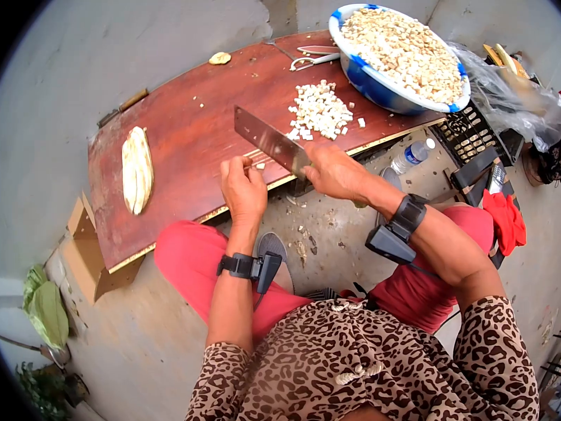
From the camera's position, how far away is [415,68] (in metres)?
0.304

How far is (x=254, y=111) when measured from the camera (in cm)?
42.1

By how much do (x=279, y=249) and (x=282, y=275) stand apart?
80 millimetres

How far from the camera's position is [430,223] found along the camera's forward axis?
22.3 cm

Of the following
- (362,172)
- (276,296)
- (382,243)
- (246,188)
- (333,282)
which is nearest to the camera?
(382,243)

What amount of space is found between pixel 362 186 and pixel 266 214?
18.06 inches

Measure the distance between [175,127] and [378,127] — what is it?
46.3 cm

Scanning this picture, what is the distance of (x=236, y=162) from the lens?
34.5 centimetres

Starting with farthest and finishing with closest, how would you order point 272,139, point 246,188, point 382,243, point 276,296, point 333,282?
point 333,282, point 272,139, point 276,296, point 246,188, point 382,243

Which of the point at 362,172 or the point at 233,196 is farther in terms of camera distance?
the point at 233,196

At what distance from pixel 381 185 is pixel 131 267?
0.833 meters

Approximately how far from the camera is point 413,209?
232mm

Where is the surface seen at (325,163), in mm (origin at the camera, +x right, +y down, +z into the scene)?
(61, -64, 284)

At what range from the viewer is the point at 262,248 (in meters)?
0.647

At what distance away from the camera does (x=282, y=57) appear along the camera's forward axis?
446mm

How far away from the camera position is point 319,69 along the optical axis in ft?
1.453

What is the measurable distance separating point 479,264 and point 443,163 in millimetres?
707

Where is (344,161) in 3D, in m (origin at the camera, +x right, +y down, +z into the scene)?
(0.086, -0.067, 0.281)

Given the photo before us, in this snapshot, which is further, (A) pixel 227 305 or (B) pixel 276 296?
(B) pixel 276 296

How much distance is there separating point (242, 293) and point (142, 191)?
298 mm

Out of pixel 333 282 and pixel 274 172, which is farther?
pixel 333 282

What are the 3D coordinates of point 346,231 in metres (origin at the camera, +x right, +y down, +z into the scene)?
(0.210, 0.069, 0.668)

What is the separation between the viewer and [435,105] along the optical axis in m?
0.296
